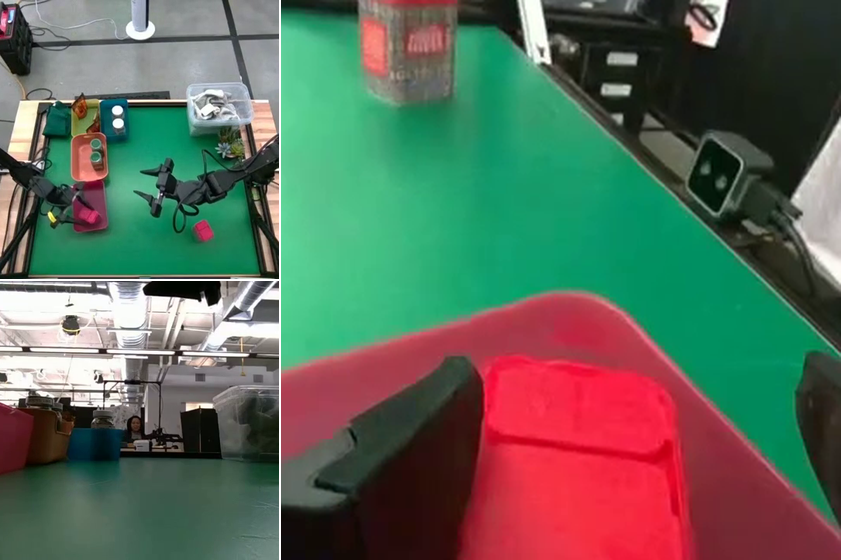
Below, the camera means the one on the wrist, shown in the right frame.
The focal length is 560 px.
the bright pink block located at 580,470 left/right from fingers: 1.1 centimetres to the left.
